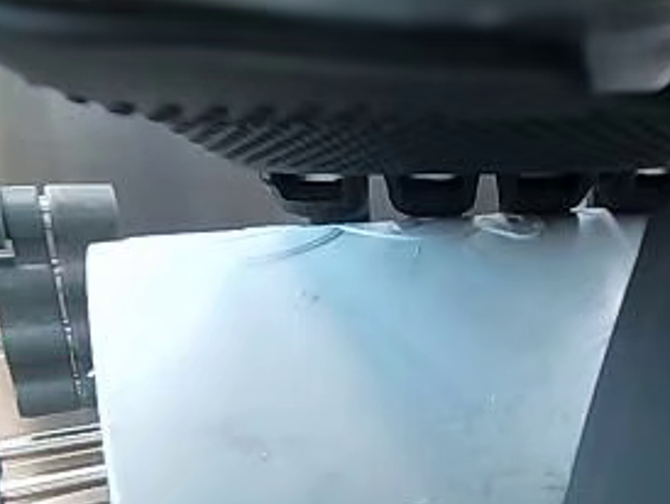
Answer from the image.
Relative to the camera, the pale cup at (x=323, y=429) sits at a depth of 3 inches.
The camera is separated from the point at (x=45, y=409) by 6 inches.
Straight-line distance, the point at (x=485, y=385) to the point at (x=45, y=409): 4 inches.
The point at (x=632, y=201) lies at roughly 4 inches from the camera.
By my estimate, the point at (x=157, y=316) is 4 inches from the camera.
The point at (x=485, y=385) appears at a camera distance of 3 inches.
